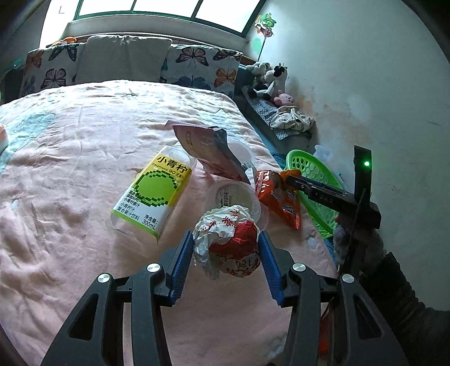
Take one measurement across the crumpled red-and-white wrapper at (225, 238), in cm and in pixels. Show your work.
Physical span: about 5.2 cm
Edge pixels: (225, 206), (227, 274)
Span in pixels = sqrt((227 - 225)^2 + (274 - 206)^2) = 68 px
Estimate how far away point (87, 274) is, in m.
0.12
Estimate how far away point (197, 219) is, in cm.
21.9
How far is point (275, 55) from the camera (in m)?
1.17
